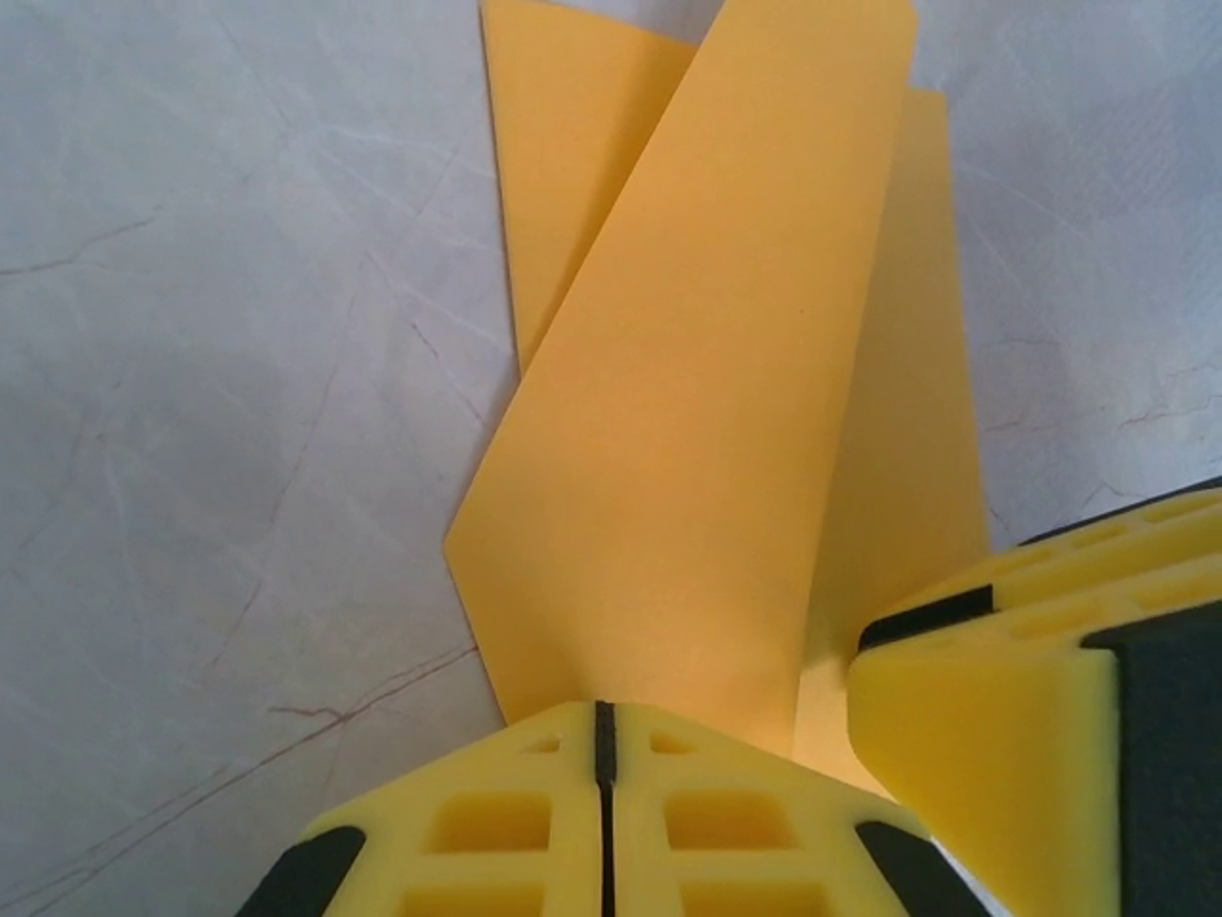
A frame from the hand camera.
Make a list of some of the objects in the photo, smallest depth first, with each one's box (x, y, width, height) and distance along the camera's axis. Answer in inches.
orange paper sheet: [485, 0, 502, 789], 3.8 in
orange paper sheet: [447, 0, 468, 753], 3.9 in

